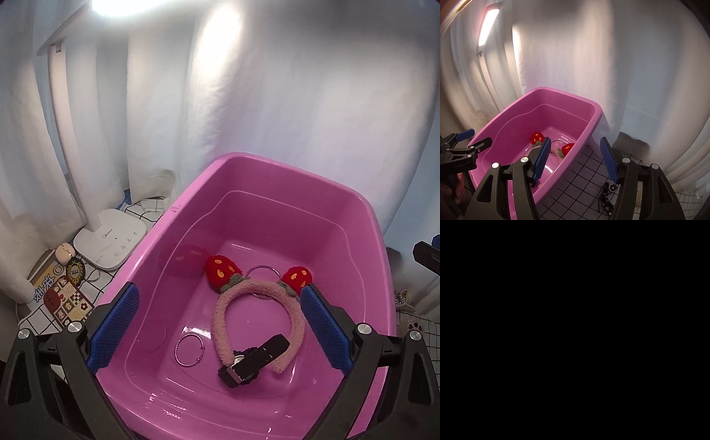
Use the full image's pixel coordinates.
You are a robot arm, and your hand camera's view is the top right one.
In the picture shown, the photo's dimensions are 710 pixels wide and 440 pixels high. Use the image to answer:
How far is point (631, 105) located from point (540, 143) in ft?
1.039

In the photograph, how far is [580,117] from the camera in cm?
31.1

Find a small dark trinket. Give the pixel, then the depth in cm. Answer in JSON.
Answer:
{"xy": [606, 198], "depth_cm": 22.1}

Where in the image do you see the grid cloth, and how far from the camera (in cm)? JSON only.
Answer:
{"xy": [580, 182], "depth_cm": 27.9}

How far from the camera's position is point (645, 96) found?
0.212 metres

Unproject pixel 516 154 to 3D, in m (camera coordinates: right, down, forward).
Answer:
(-0.225, 0.151, 0.330)

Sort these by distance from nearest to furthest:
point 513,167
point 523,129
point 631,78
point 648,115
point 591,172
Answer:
point 513,167 → point 631,78 → point 648,115 → point 591,172 → point 523,129

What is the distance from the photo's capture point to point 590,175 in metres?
0.295

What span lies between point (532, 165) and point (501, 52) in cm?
54.2

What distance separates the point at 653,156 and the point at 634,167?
268mm

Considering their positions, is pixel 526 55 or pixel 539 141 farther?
pixel 539 141

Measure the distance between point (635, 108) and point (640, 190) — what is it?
0.276 m

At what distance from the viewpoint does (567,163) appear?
15.3cm

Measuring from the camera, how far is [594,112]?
249mm

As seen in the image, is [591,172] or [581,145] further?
[591,172]

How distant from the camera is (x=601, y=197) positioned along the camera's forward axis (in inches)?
9.05

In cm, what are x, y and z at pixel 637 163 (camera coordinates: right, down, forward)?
(22.8, 17.8, 30.5)

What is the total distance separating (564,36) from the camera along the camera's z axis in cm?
22.8

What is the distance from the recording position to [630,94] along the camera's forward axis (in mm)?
229
